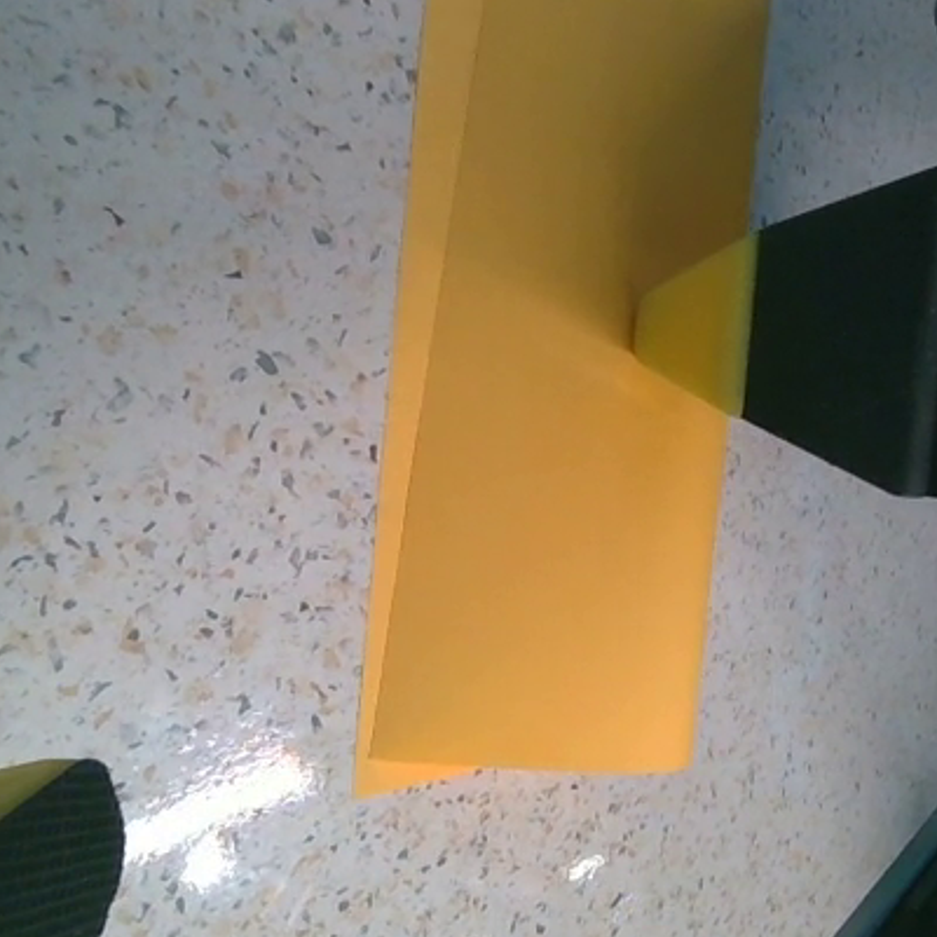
the paper at pixel 596,43 lateral side vs the fingertips: right
the paper at pixel 596,43 distance along gripper axis: 180 millimetres
Wrist-cam up/down from the tool axis toward the paper at pixel 596,43: up
